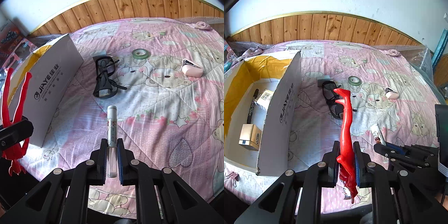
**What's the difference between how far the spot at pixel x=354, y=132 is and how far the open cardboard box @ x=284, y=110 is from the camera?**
Approximately 66 millimeters.

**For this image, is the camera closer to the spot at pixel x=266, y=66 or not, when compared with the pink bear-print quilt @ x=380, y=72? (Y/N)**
Y

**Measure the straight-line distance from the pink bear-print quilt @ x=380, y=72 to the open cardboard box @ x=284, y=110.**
Estimated: 455 millimeters.

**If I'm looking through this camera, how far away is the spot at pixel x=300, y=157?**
About 212 millimeters.

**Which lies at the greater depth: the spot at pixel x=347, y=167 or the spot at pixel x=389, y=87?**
Probably the spot at pixel x=389, y=87.

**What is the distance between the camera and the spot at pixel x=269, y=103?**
136 millimeters.

